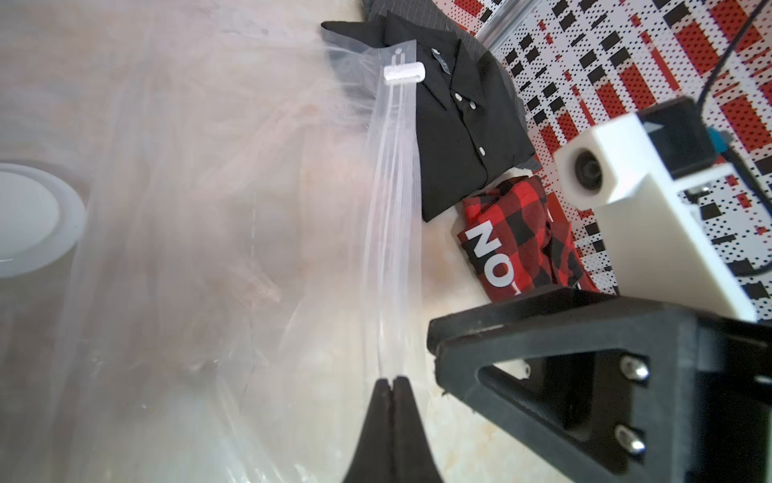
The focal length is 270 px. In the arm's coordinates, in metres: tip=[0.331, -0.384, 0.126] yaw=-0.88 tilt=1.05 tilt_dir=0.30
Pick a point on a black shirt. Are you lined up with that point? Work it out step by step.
Black shirt: pixel (470, 133)
Spot straight below the gripper: (296, 387)
Offset right in the image ≈ 0.172 m
Offset up in the image ≈ 0.273 m
Image right, in the arm's axes = (cos(yaw), sin(yaw)) = (cos(-0.88), sin(-0.88)) = (0.637, -0.771)
Image up, in the arm's axes = (-sin(yaw), cos(yaw)) = (0.771, 0.637)
Move = offset right · image right + offset up · image up = 0.172 · (0.637, -0.771) + 0.273 · (0.771, 0.637) = (0.320, 0.041) m
Target = tip + move = (0.331, -0.384) + (0.320, 0.041) = (0.651, -0.343) m
Distance to move = √(0.320² + 0.041²) = 0.323 m
Lined up (within 0.02 m)? 0.323 ≥ 0.02, so no
